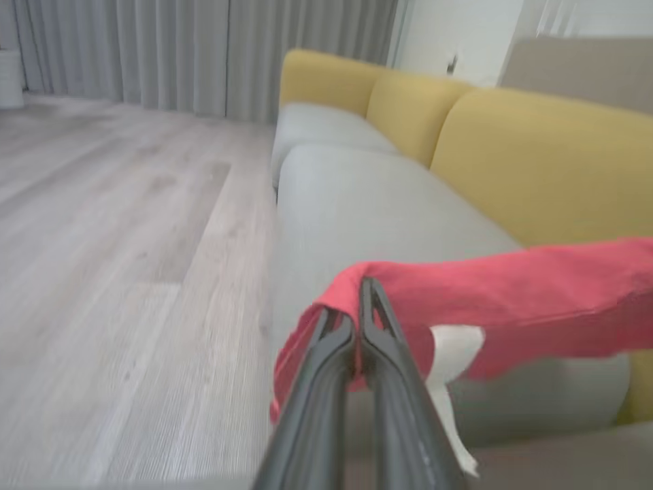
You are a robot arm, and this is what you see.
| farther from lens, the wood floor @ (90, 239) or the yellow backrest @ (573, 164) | The wood floor |
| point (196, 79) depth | 3.13 metres |
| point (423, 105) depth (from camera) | 1.51 metres |
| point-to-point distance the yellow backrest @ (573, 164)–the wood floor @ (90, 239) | 1.44 metres |
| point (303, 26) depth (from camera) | 3.05 metres |
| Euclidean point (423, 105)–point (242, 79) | 2.25 metres |
